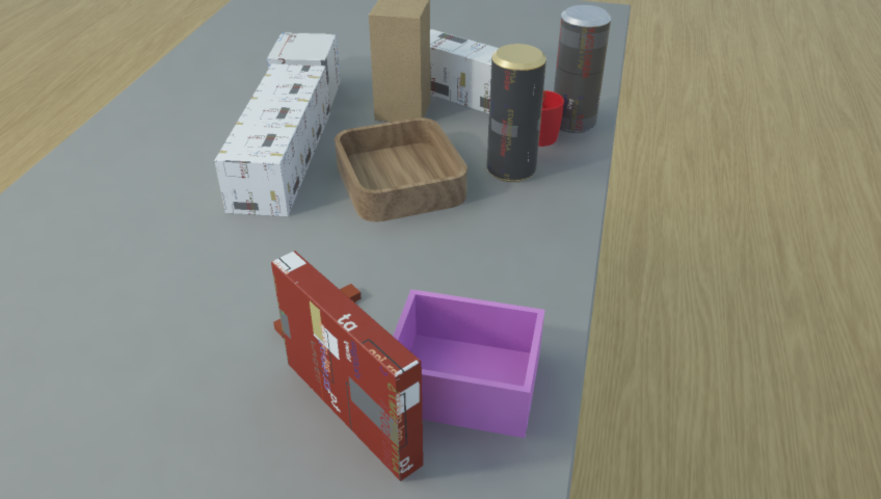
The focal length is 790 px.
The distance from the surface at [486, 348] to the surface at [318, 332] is 15.2 centimeters.
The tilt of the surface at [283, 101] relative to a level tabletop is 0 deg.
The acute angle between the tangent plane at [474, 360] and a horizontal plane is 0 deg.
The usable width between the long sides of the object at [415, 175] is 10.5 centimeters.
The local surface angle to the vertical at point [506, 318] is 0 deg.
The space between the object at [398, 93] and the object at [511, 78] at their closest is 11.2 centimeters.
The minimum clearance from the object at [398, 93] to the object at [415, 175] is 4.4 centimeters.
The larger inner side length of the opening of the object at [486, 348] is 9.6 centimeters.
